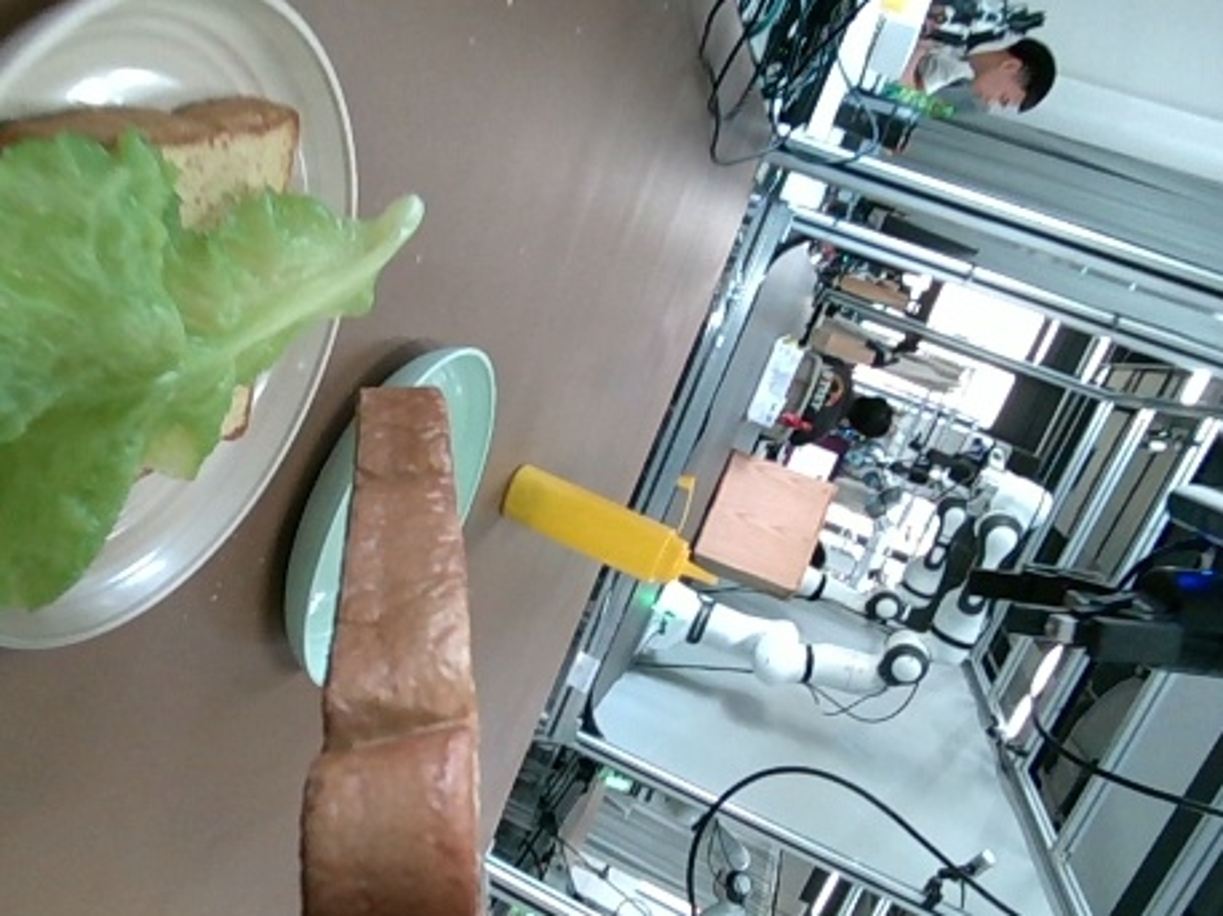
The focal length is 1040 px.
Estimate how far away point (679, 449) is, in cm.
209.4
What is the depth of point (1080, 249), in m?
1.313
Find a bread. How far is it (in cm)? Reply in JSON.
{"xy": [391, 791], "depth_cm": 11.6}
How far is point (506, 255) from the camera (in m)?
0.613
